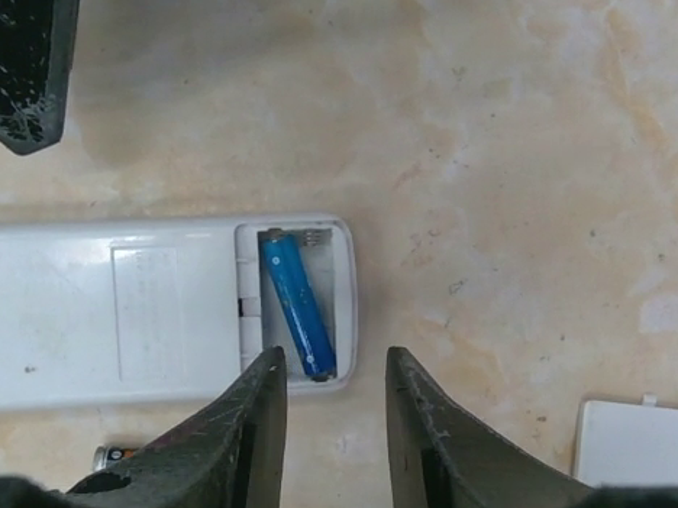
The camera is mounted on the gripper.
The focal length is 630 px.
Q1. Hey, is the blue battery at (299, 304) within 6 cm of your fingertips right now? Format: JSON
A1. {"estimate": true}

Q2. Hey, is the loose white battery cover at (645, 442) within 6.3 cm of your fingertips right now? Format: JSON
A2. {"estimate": false}

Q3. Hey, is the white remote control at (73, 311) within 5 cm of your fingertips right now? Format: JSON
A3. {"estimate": false}

